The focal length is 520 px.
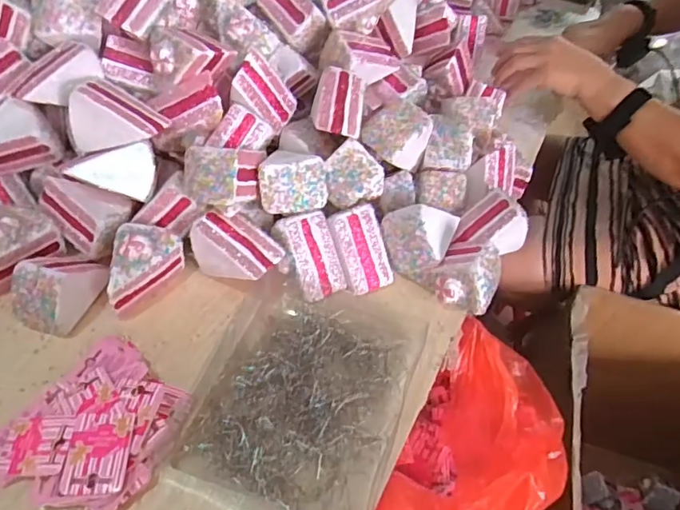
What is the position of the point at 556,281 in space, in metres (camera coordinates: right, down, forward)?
(0.414, 0.052, 1.022)

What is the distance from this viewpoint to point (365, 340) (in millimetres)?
523

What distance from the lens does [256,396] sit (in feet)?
1.532

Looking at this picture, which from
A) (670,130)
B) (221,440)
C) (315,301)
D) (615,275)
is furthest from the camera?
(615,275)

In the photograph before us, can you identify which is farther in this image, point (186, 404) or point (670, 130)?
point (670, 130)

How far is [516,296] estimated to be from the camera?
1052 mm

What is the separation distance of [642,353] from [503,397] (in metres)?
0.732

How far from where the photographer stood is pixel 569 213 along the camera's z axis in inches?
41.97

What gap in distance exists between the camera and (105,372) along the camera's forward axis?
453 mm

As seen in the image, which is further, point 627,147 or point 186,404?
point 627,147

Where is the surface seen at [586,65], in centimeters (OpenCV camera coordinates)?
(35.7, -27.4, 77.5)

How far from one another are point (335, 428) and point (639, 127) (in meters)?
0.621

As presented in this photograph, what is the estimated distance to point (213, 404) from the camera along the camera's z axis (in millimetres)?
462

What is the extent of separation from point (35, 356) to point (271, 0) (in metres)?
0.519

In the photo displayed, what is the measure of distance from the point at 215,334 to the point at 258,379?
71 mm

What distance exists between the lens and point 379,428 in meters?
0.467

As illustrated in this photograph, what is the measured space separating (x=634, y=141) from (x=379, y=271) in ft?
1.509

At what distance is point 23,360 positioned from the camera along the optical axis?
1.564 ft

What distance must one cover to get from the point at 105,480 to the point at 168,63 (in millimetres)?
400

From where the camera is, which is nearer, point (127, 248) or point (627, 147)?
point (127, 248)

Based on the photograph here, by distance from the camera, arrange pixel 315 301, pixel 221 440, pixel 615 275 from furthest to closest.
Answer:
pixel 615 275, pixel 315 301, pixel 221 440

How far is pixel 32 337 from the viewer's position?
0.494m

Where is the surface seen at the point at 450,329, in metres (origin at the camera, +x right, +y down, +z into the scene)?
(0.117, 0.080, 0.563)
